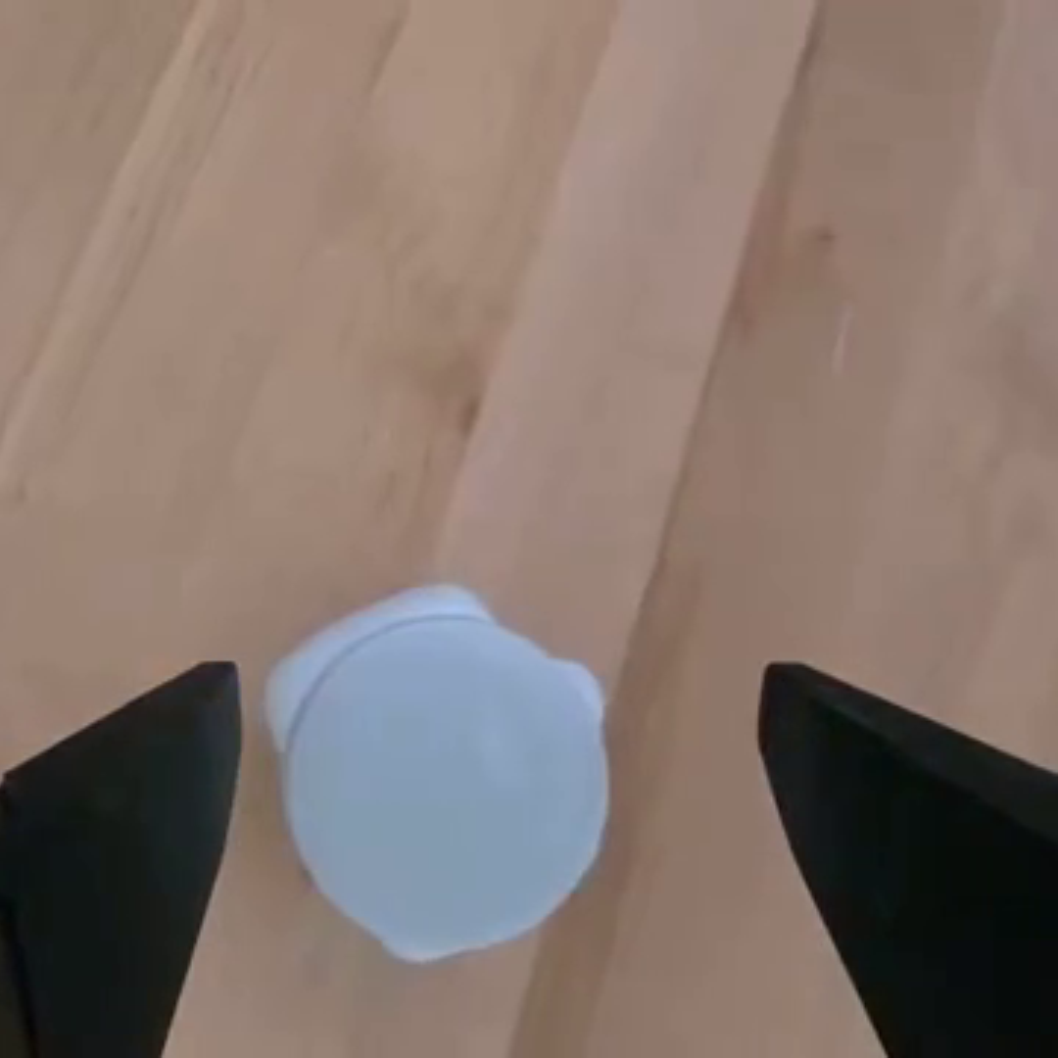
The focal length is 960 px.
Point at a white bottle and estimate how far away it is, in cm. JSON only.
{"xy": [436, 771], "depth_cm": 11.2}
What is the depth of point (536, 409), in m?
0.21
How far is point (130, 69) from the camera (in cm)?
21.5
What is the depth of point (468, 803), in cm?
11.1
